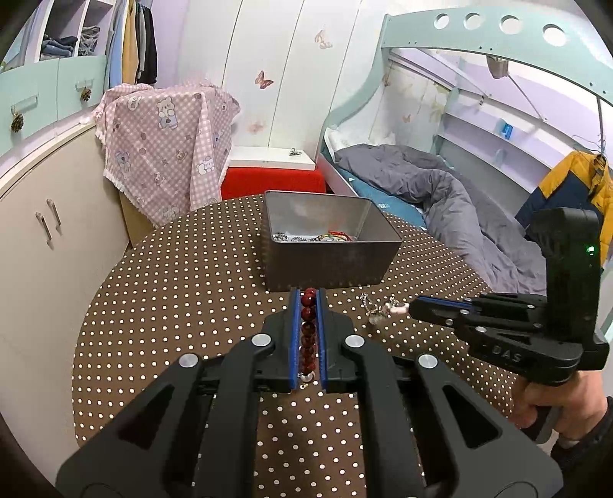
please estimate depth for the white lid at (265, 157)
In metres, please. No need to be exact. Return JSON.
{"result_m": 1.45}
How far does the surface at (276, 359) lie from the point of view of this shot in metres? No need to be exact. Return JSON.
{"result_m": 0.07}
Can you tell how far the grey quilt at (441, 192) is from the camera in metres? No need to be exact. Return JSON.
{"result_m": 1.02}
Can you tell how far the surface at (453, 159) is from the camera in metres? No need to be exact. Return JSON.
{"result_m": 1.79}
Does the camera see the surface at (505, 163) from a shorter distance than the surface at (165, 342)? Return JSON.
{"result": false}
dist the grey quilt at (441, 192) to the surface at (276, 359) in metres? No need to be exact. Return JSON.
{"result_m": 1.19}
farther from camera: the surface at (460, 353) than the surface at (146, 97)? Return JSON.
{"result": false}
